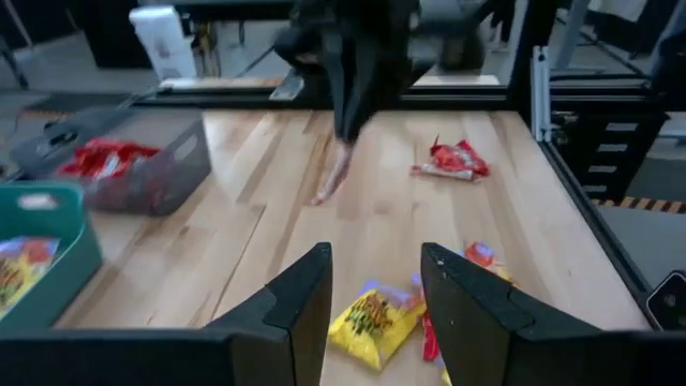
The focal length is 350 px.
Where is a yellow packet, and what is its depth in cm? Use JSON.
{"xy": [370, 330], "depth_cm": 26.2}
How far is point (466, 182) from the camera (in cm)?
44.0
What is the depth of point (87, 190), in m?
0.407
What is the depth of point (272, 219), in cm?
40.4
